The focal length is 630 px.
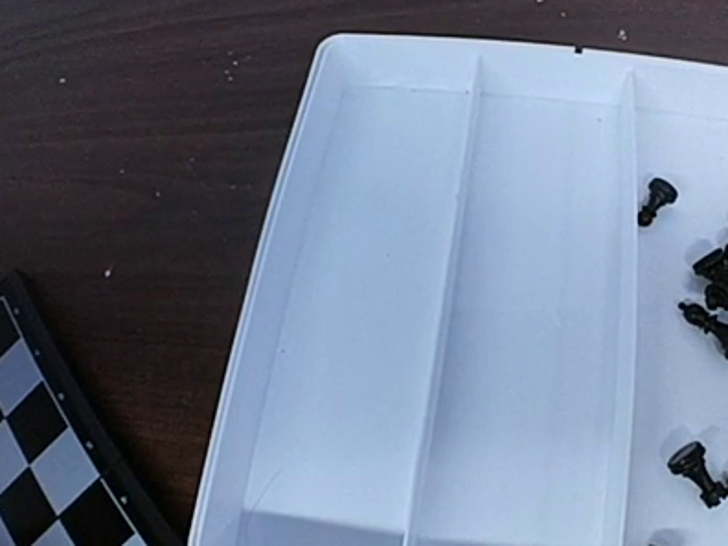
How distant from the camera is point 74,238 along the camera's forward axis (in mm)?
348

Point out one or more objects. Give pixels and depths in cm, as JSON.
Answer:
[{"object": "white tray", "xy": [363, 307], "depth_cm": 29.3}]

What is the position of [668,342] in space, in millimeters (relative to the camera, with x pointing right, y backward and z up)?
(137, -258, -32)

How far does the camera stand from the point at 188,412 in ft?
0.952

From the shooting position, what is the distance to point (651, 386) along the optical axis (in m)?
0.251

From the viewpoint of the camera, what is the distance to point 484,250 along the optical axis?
0.294 metres

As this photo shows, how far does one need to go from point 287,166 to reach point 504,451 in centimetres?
16.1

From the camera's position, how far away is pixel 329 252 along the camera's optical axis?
308 mm

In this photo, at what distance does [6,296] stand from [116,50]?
198mm

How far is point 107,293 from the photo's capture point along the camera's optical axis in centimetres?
32.7

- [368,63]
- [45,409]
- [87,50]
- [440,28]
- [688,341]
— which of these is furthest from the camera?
[87,50]

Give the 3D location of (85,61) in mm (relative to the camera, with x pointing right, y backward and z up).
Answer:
(-210, -416, 153)

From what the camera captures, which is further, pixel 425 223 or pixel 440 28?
pixel 440 28

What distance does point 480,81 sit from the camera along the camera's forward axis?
0.323 meters

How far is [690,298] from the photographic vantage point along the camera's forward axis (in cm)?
26.4

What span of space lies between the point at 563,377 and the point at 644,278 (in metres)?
0.063

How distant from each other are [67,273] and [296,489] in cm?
18.7

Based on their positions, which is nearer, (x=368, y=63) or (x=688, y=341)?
(x=688, y=341)
